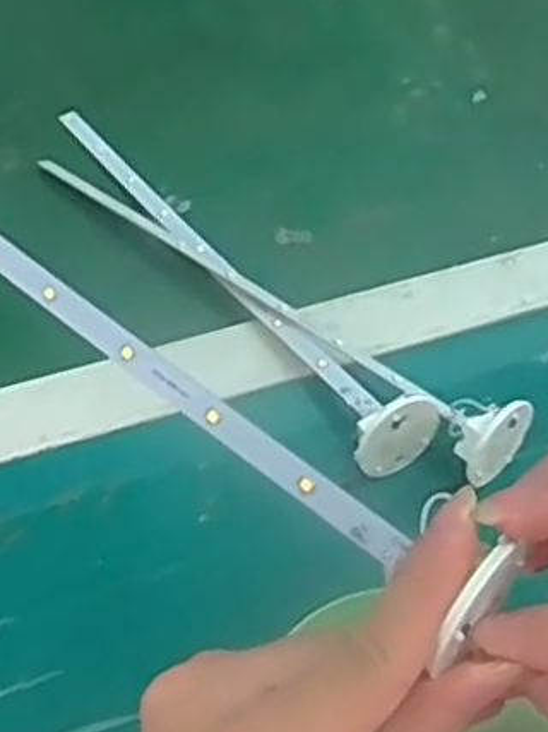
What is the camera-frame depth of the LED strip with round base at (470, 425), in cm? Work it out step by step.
Edges: (39, 166), (531, 426)
Actual size parallel to the image plane ≈ 25.3 cm
Apparent size = √((531 − 39)² + (426 − 166)²) = 556 px
Focal length ≈ 1030 px
Depth = focal length × actual size / apparent size = 1030 × 25.3 / 556 = 46.9 cm
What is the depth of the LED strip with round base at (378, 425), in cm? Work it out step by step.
Edges: (75, 112), (393, 475)
Actual size parallel to the image plane ≈ 22.6 cm
Apparent size = √((393 − 75)² + (475 − 112)²) = 483 px
Depth = focal length × actual size / apparent size = 1030 × 22.6 / 483 = 48.2 cm
